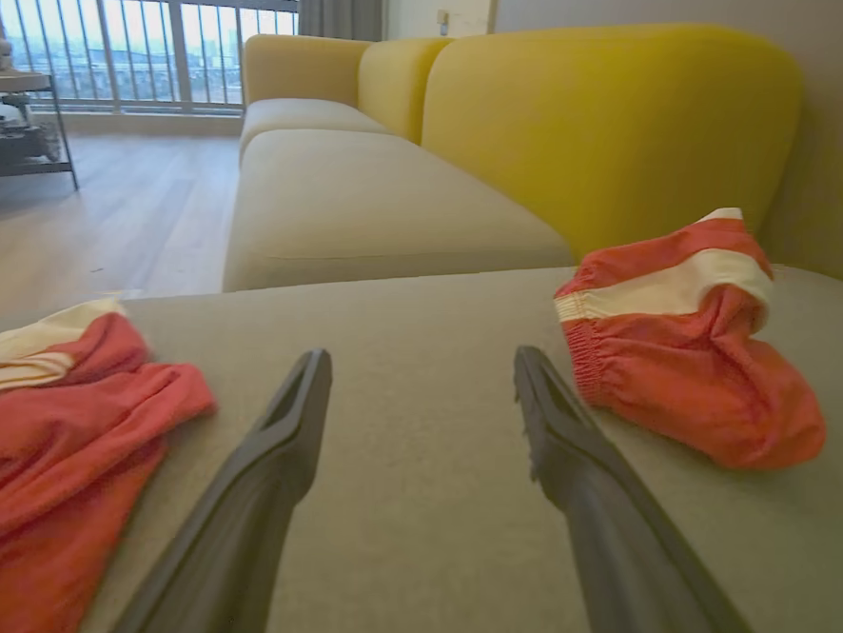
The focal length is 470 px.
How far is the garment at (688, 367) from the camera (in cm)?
30.1
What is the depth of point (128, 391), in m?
0.268
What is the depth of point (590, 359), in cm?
30.2
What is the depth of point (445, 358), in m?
0.358
